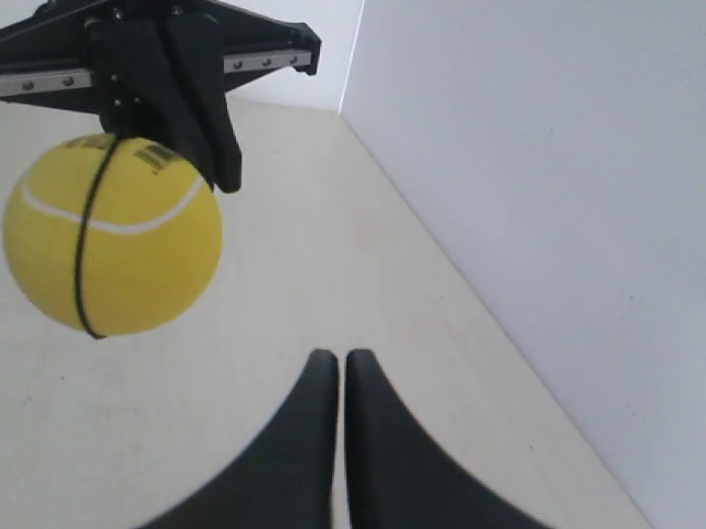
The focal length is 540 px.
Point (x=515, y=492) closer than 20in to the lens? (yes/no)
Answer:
Yes
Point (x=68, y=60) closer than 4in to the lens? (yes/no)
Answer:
No
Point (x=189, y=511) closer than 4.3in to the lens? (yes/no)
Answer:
Yes
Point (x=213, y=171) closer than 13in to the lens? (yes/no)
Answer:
Yes
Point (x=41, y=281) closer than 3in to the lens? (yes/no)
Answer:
No
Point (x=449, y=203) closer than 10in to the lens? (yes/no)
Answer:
No
